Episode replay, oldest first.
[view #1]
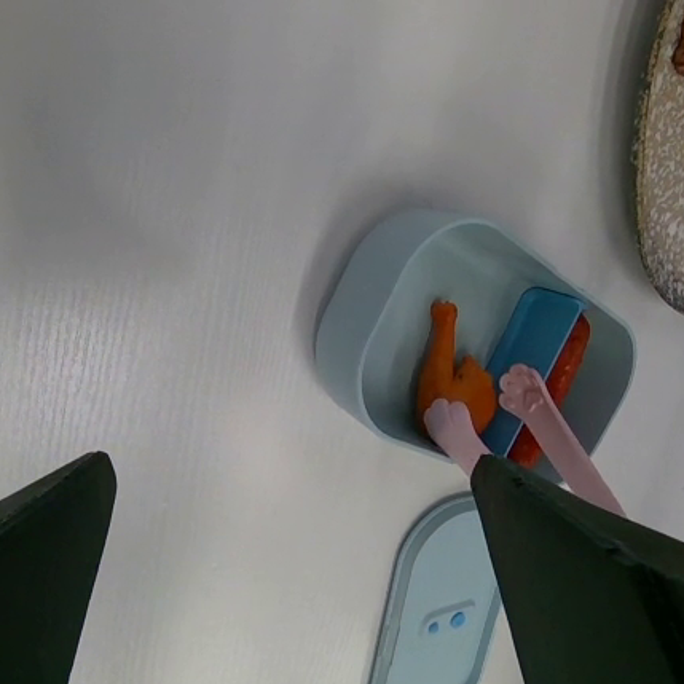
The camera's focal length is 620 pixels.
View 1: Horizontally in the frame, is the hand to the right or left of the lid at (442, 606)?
left
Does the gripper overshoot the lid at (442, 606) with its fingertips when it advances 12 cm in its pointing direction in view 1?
yes
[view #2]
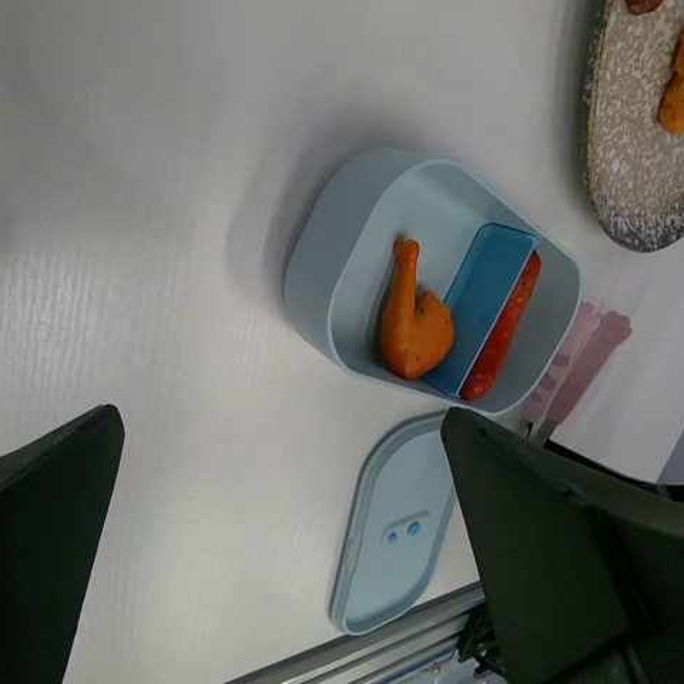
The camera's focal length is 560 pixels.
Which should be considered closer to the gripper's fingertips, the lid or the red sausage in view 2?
the red sausage
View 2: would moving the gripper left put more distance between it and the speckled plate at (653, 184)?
yes
